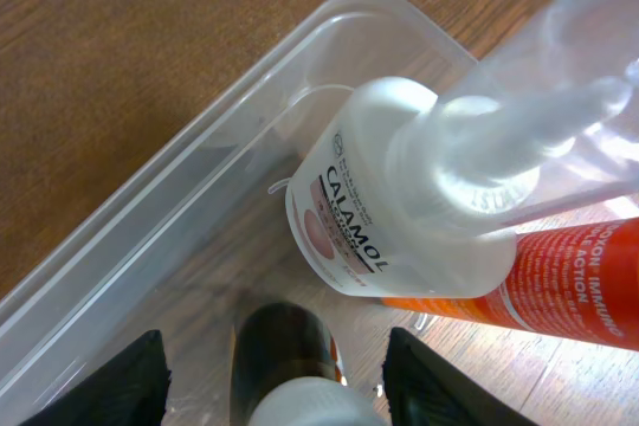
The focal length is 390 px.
[request] What is the Euclidean distance from the gripper fingertips to the white cap at (310,401)? Answer in a sentence.
[reply] Distance is 2.6cm.
